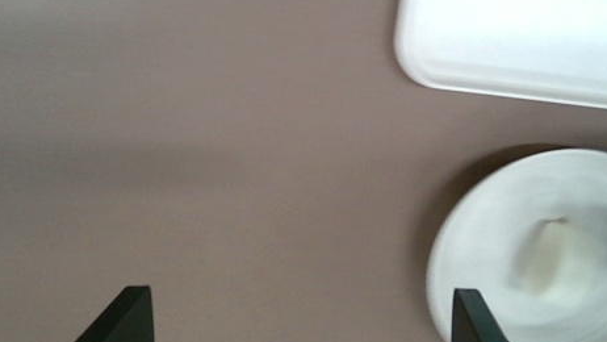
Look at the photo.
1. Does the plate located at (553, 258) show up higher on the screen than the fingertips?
Yes.
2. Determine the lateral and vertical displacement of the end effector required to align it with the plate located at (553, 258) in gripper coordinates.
Shift 184mm right and 64mm down.
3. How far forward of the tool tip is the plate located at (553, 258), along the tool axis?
234mm or so.
